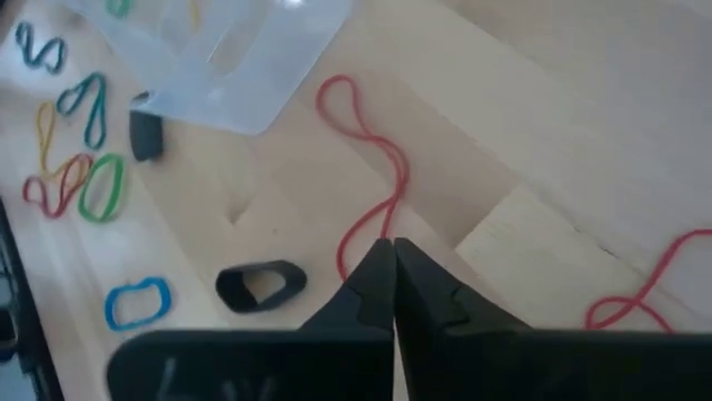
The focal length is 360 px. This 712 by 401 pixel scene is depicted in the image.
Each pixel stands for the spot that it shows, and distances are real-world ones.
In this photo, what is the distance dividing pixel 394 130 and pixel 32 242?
40.0 cm

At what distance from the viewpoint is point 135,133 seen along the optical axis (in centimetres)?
28.7

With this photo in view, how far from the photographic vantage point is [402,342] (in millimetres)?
90

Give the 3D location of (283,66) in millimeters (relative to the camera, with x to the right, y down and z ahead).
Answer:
(-48, -91, 246)

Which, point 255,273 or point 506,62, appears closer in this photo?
point 506,62

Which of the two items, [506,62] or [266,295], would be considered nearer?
[506,62]

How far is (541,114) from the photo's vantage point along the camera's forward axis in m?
0.169

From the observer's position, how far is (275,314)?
0.723ft

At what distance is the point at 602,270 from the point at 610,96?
7.6 centimetres

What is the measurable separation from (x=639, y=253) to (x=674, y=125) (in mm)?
54

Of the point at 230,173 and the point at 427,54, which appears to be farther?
the point at 230,173

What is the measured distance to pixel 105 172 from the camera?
32.7cm

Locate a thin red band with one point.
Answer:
(403, 176)

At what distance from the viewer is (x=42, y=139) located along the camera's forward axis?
0.392 meters

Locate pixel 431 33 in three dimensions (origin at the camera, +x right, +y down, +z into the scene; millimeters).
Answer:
(43, -92, 200)

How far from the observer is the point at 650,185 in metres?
0.146

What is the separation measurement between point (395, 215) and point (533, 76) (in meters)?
0.096

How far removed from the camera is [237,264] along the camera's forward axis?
24.0 cm
